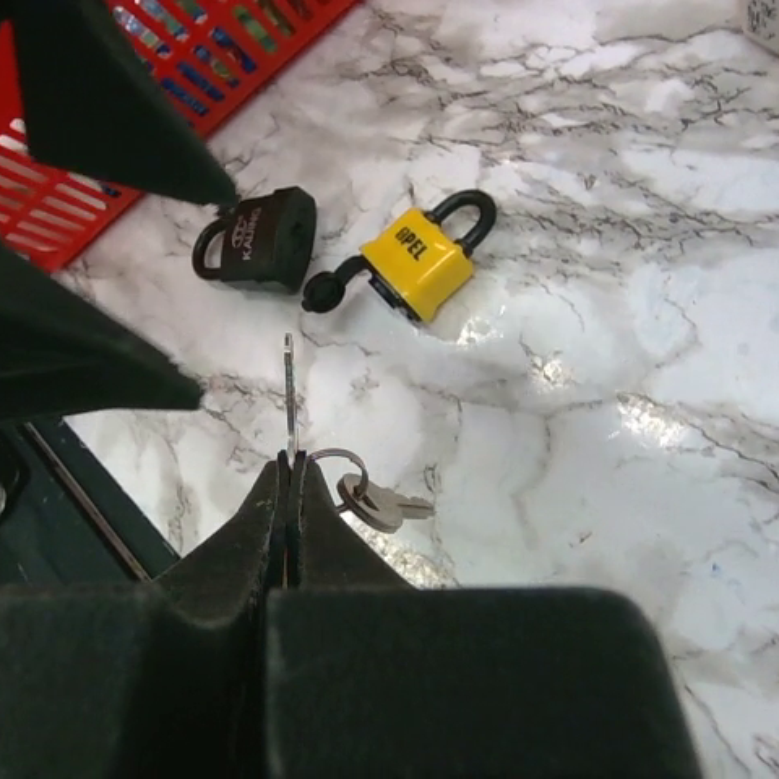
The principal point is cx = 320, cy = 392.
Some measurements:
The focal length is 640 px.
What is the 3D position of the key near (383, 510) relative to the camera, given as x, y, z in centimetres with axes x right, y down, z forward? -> (1.6, 3.0, 16.4)
